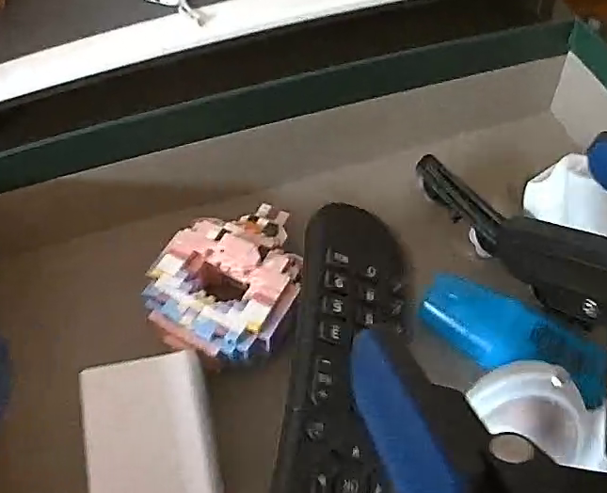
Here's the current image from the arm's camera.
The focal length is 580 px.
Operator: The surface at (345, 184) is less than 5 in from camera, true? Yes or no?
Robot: no
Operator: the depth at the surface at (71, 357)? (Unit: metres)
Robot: 0.195 m, roughly.
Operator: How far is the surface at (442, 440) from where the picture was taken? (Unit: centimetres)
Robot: Somewhere near 8.4 cm.
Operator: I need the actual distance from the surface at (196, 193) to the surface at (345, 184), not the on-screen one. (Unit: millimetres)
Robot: Close to 62 mm.
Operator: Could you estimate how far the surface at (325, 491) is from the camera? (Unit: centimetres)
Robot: About 15.9 cm.
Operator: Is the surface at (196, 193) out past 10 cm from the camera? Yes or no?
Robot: yes
